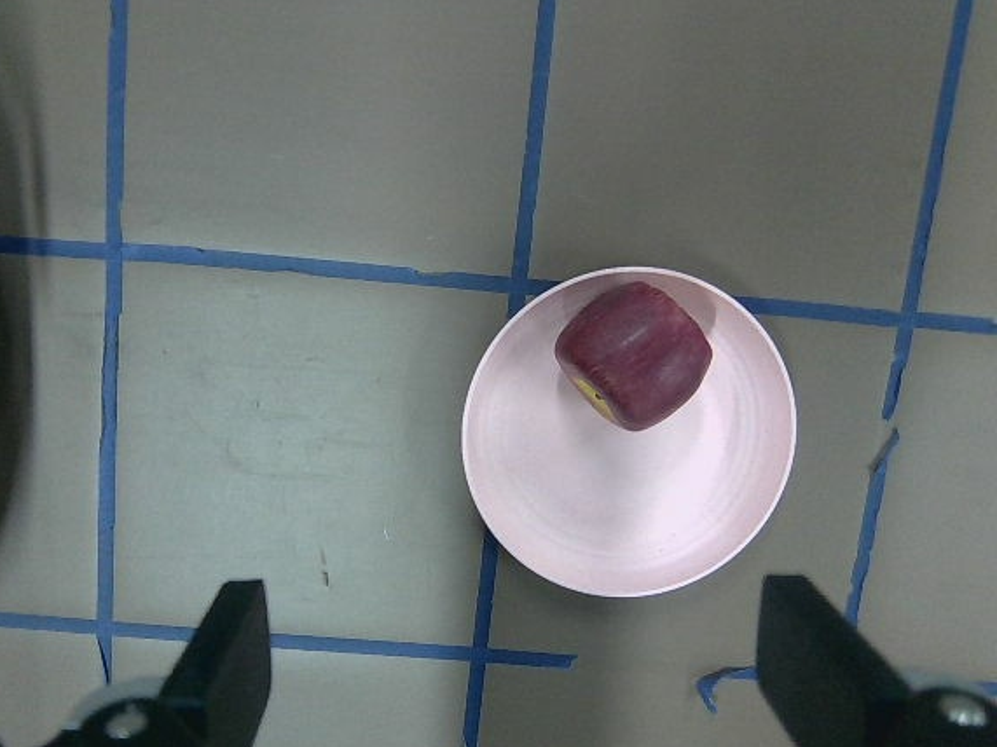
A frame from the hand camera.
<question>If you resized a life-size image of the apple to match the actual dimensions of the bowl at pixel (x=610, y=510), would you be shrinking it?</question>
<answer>no</answer>
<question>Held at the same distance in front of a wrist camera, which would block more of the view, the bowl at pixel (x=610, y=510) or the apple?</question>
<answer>the bowl</answer>
